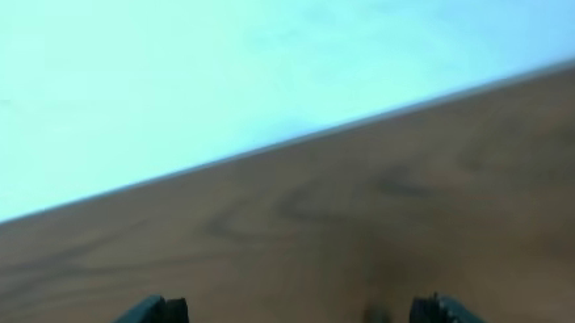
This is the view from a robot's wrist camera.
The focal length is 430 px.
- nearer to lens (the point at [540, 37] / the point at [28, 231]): The point at [540, 37]
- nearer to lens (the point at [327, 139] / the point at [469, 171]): The point at [469, 171]
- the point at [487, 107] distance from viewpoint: 49 cm
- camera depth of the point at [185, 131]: 51 cm
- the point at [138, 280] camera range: 47 cm
